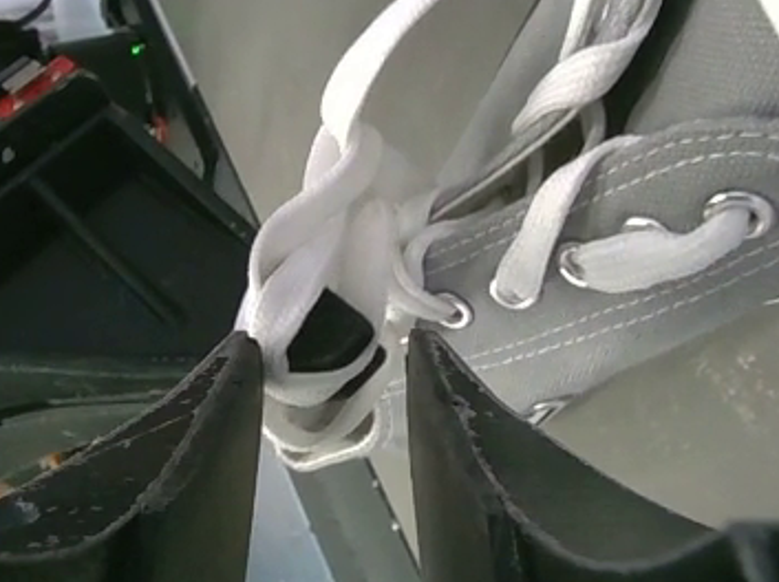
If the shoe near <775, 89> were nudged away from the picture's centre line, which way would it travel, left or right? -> right
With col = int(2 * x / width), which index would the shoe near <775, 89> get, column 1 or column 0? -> column 1
